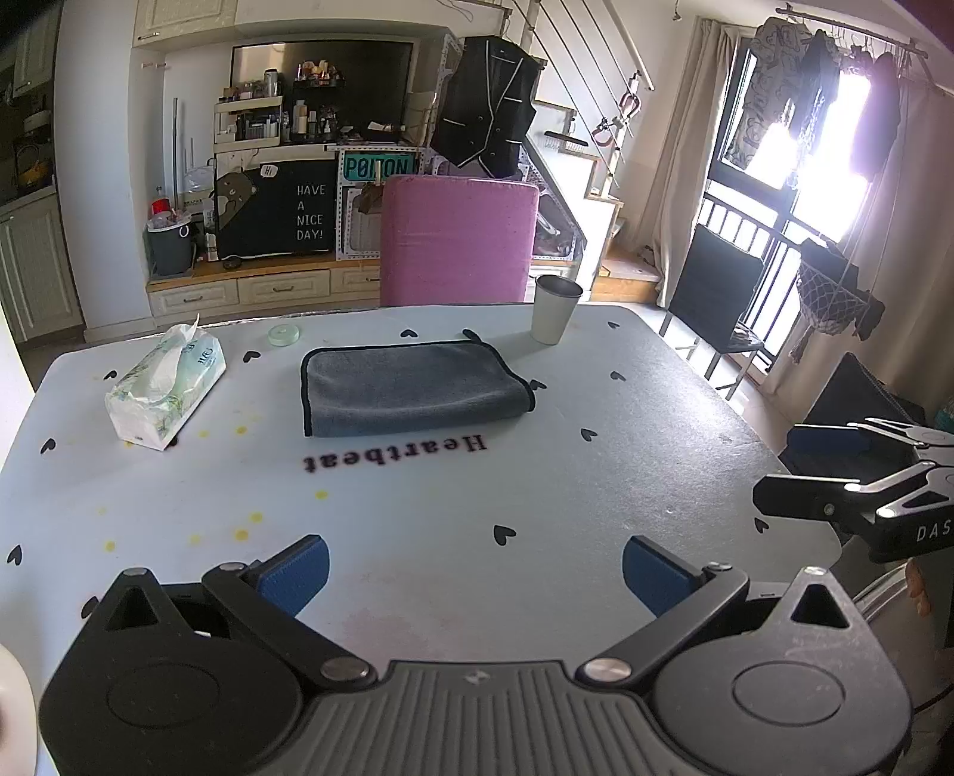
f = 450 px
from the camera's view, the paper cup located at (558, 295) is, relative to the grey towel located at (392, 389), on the right.
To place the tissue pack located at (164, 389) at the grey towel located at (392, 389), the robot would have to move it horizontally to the right in the image.
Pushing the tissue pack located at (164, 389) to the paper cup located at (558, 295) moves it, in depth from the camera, farther
